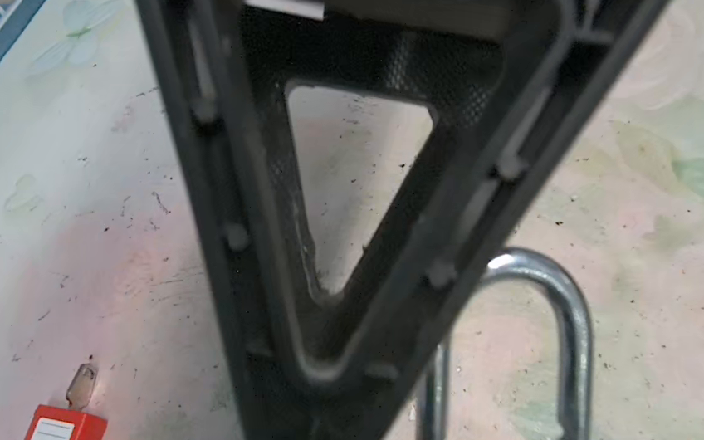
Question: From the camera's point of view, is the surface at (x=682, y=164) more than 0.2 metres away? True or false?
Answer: True

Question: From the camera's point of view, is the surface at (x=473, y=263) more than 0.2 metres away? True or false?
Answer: False

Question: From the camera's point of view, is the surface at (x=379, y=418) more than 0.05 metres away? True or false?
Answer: True

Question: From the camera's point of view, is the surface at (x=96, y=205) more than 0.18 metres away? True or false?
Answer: True

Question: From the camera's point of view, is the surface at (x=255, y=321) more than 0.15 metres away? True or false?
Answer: False

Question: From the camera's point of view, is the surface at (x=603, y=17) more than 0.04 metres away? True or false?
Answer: True

